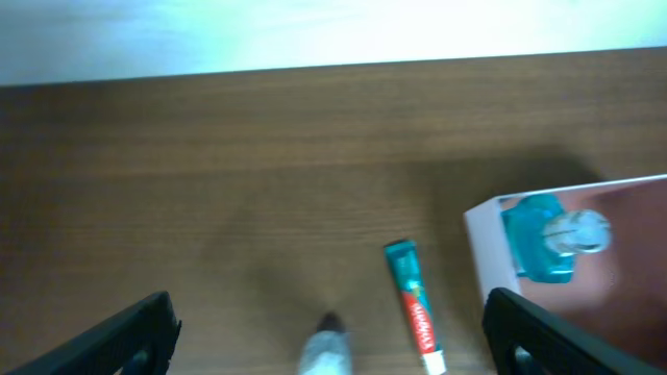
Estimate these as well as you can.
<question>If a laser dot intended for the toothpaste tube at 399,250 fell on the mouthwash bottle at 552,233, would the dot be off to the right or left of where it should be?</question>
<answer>right</answer>
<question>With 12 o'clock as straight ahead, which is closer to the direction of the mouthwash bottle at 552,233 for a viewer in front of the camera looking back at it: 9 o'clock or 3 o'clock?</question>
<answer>9 o'clock</answer>
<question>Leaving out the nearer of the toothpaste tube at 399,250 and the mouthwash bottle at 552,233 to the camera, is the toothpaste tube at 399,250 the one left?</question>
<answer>yes</answer>
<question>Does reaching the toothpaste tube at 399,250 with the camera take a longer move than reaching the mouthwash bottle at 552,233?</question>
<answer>yes</answer>
